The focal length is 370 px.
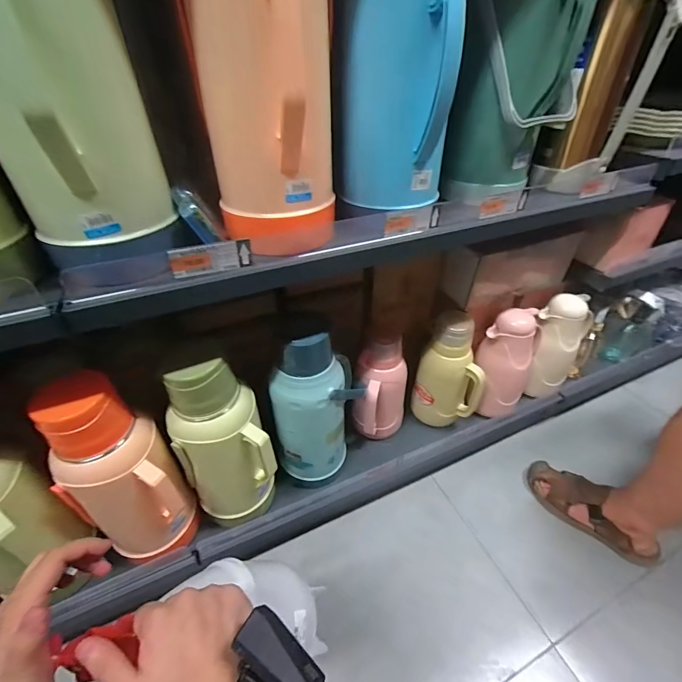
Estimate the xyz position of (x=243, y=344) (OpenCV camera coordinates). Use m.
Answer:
(-0.196, 0.006, 0.734)

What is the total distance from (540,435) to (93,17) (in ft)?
3.847

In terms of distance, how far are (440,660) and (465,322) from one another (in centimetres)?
67.4

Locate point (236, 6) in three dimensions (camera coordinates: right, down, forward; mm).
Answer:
(-93, -300, 327)

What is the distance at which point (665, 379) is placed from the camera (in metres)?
1.230

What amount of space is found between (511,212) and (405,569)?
77.1 cm

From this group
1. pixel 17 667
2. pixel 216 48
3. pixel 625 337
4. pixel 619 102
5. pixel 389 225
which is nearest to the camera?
pixel 17 667

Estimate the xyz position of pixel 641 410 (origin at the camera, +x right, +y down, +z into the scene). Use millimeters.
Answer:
(902, 208, 1097)

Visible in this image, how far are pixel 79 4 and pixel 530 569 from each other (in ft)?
3.658

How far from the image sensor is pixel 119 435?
52.4cm

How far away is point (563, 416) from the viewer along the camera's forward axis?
1.075m

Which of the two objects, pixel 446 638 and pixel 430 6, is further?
pixel 446 638

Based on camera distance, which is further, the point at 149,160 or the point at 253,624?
the point at 149,160

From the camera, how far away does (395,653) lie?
730mm

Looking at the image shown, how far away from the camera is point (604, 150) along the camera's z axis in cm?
61.6

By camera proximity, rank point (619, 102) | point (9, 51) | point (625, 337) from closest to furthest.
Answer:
point (9, 51) → point (619, 102) → point (625, 337)

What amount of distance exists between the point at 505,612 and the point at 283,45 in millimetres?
1008

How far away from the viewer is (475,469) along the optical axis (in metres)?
0.966

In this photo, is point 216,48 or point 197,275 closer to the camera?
point 216,48

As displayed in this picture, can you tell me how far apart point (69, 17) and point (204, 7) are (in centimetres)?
11.3

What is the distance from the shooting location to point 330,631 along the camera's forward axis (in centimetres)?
74.2

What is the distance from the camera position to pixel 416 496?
91.6 centimetres

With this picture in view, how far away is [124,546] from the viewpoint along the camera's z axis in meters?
0.608
